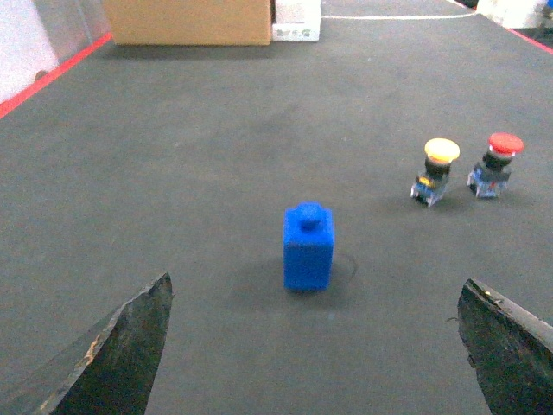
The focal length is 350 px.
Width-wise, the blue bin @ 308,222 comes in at 4 cm.
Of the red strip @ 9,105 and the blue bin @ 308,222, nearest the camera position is the blue bin.
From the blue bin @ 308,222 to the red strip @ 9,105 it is 77 cm.
